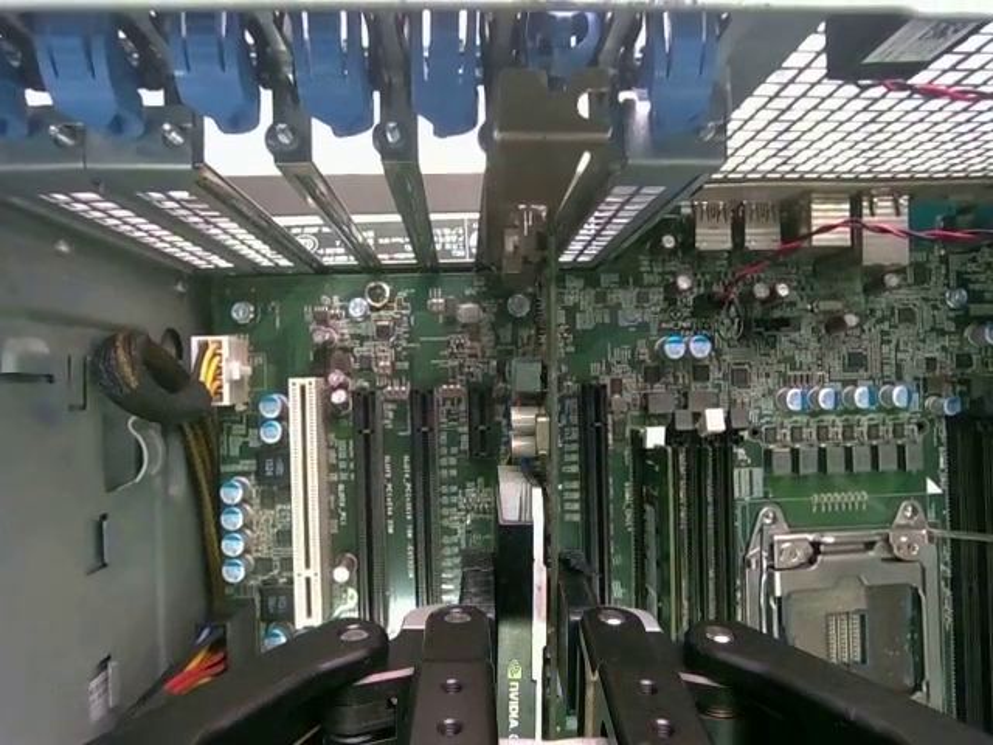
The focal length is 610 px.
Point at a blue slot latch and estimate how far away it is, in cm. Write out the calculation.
Position in the image: (335, 72)
Edge pixels: (296, 78), (367, 69)
Apparent span = sqrt((367 - 296)^2 + (78 - 69)^2) = 72 px
Real span ≈ 1.2 cm
Depth = focal length * real span / apparent span = 610 * 1.2 / 72 = 10.2 cm
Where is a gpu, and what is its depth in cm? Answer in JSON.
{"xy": [520, 623], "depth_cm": 13.0}
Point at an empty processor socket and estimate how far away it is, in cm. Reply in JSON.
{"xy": [844, 596], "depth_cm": 23.1}
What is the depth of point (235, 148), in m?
0.120
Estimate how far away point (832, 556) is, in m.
0.230
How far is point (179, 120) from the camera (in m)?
0.114
